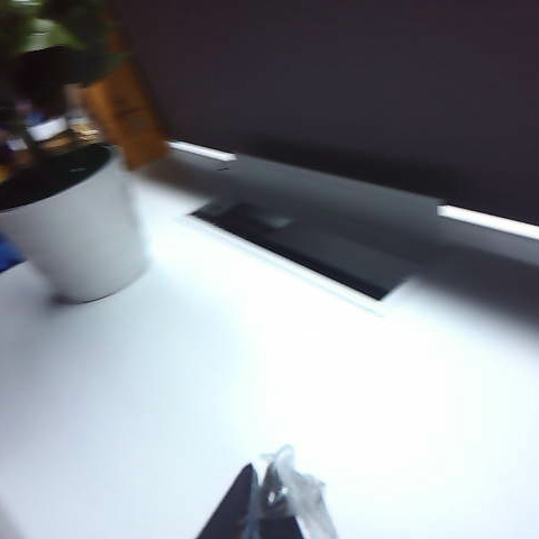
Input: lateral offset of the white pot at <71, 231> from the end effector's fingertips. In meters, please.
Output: 0.217 meters left
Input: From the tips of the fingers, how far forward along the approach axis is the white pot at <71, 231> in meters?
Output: Approximately 0.353 meters
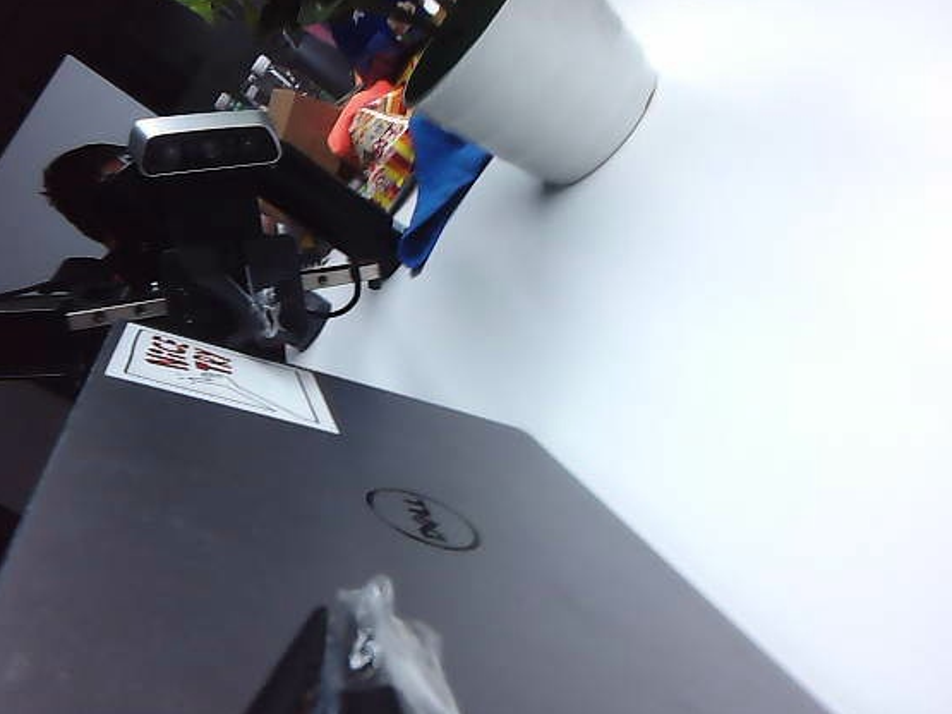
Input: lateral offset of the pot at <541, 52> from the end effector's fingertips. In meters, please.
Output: 0.076 meters right
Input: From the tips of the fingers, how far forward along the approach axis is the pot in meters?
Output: Approximately 0.409 meters
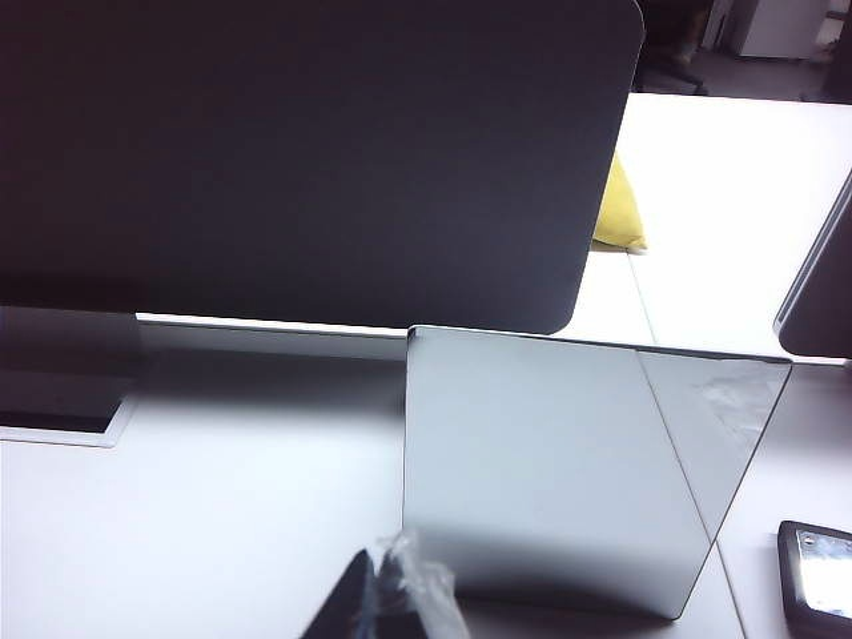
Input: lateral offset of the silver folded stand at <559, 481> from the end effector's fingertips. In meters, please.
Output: 0.079 meters right
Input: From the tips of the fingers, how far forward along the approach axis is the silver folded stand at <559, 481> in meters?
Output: Approximately 0.193 meters
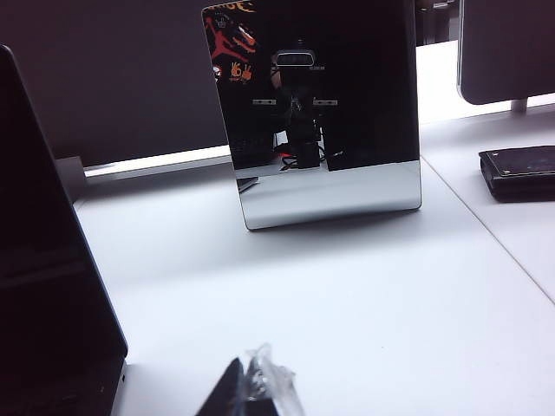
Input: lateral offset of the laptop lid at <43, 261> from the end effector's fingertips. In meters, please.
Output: 0.139 meters left
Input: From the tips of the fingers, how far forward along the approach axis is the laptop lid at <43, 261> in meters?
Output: Approximately 0.123 meters
